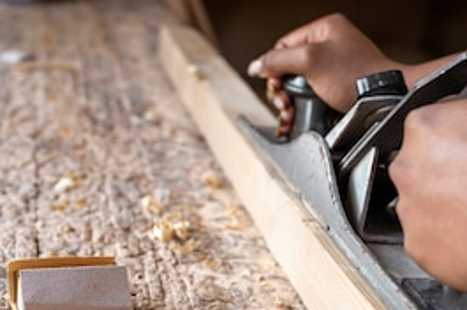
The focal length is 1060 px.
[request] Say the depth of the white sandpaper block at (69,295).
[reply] 20.7 in from the camera.
